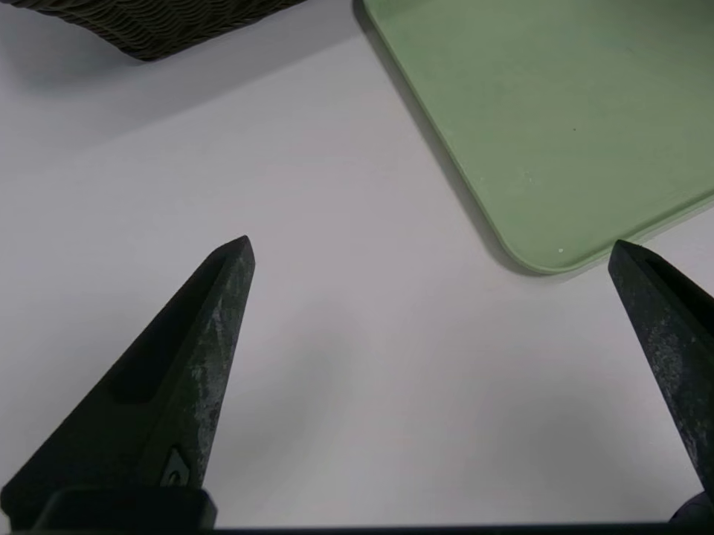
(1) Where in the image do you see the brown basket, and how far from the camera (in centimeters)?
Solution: <146, 22>, 32.1 cm
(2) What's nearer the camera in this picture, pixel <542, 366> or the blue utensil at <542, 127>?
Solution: blue utensil not visible
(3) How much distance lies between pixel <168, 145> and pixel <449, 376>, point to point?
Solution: 24.6 cm
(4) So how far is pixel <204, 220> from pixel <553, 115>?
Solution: 24.5 cm
